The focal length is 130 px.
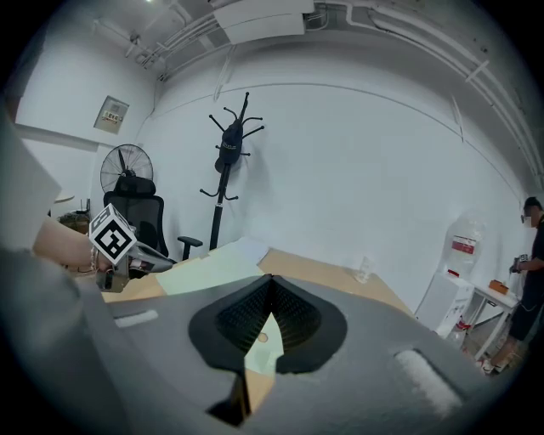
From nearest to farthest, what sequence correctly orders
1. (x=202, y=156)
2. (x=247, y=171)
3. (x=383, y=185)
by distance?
(x=383, y=185)
(x=247, y=171)
(x=202, y=156)

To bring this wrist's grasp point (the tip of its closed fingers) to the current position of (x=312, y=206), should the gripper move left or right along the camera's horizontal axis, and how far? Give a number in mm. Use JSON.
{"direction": "right", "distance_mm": 263}

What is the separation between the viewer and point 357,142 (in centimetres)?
69.9

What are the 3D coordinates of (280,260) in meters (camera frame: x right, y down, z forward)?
(0.044, 0.261, 0.702)

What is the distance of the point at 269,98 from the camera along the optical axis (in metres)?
0.865

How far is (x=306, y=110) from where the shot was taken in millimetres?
786

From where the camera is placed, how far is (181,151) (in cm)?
114.4

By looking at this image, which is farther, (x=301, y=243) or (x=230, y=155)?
(x=301, y=243)

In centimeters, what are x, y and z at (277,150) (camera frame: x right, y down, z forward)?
(3.7, -45.2, 85.6)

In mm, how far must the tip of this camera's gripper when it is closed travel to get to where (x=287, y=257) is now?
693

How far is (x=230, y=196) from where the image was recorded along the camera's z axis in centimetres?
97.3

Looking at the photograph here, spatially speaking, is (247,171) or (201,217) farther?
(201,217)

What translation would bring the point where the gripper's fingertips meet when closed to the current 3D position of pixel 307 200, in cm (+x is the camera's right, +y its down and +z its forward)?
(23.2, -14.0, 70.2)

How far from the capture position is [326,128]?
2.472 feet

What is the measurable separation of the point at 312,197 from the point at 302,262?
408 mm

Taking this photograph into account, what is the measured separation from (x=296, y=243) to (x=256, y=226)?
305 millimetres

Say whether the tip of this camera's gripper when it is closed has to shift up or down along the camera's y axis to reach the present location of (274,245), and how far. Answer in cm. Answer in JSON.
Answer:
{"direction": "down", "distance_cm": 16.1}

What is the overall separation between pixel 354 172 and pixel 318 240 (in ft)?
1.624

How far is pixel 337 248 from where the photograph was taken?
75.6 cm

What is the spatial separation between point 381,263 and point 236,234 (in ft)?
3.439

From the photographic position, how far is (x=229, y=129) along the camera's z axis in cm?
65.1

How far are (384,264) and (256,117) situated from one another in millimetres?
1369

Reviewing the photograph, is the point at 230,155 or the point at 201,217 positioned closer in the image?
the point at 230,155

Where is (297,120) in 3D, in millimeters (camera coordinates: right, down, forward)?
(187, -689, 807)

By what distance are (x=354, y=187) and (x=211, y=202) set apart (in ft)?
3.535

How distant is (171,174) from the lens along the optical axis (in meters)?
1.196

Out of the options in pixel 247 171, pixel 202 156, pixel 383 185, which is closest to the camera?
pixel 383 185
